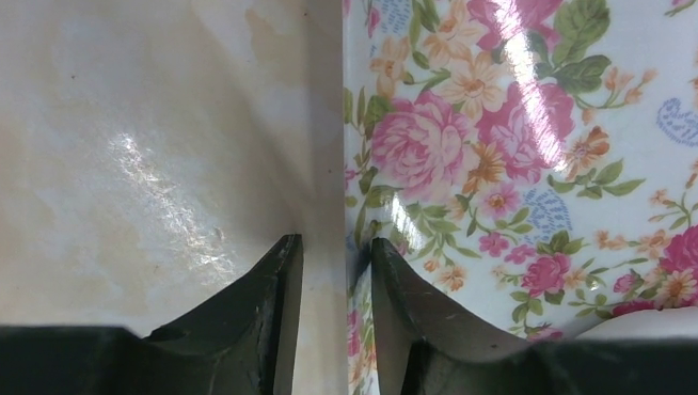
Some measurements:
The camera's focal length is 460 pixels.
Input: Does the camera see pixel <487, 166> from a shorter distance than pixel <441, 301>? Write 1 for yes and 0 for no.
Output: 0
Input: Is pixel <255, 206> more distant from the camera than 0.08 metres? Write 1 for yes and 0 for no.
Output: 1
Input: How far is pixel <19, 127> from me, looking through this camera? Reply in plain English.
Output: The camera is separated from pixel <19, 127> by 0.124 metres.
